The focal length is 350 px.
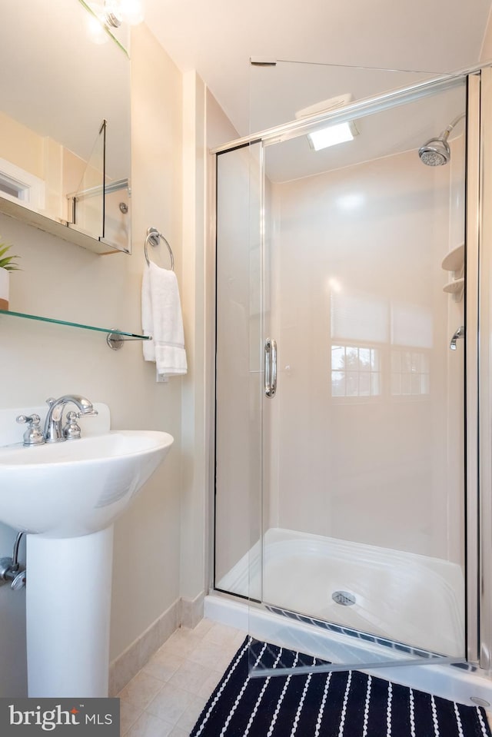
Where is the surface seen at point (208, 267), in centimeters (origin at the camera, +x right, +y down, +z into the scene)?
(-18, -47, 166)

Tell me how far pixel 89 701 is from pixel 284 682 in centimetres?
74

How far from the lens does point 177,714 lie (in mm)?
1124

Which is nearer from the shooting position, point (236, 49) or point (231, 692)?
point (231, 692)

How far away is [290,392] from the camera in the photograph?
2.24 m

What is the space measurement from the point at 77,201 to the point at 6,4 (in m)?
0.46

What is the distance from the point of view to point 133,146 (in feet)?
4.26

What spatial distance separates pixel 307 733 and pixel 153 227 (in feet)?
5.88

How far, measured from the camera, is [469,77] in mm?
1293

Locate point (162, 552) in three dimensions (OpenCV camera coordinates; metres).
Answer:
(-0.34, 0.76, 1.46)

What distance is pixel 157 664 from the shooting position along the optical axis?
133cm

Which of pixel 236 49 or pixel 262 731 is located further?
pixel 236 49

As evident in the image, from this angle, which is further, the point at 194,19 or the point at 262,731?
the point at 194,19

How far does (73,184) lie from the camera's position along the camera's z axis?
102 cm

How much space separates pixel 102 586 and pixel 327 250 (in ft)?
6.49

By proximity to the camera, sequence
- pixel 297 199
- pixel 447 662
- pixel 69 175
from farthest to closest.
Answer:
pixel 297 199, pixel 447 662, pixel 69 175

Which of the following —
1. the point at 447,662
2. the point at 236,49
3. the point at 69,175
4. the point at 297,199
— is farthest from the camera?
the point at 297,199

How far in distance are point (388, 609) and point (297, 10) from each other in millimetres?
2391

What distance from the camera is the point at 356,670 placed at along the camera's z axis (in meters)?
1.33

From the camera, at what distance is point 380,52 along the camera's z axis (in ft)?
4.73

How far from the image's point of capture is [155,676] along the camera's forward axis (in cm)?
127

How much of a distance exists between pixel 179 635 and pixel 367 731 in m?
0.76

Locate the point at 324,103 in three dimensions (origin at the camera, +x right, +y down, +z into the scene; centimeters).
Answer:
(34, -116, 154)
